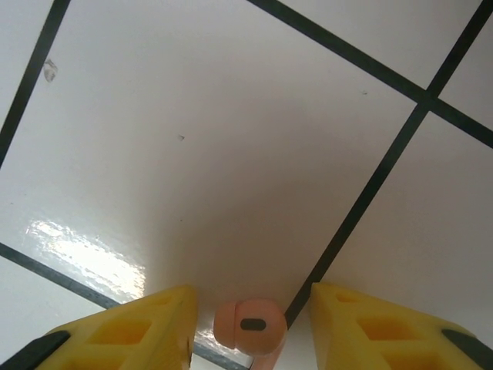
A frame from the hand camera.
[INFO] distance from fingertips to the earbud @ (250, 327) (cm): 0.9
